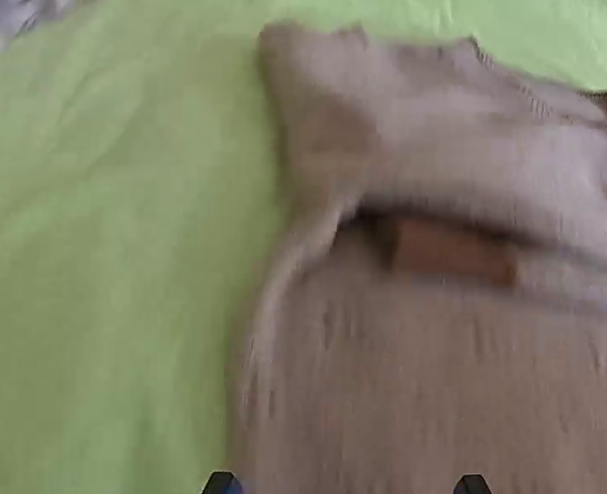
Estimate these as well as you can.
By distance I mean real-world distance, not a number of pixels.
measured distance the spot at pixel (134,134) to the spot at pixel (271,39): 12.2 cm
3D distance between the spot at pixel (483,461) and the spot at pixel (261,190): 15.8 cm
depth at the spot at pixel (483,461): 16.8 cm
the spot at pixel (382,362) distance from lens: 19.0 cm
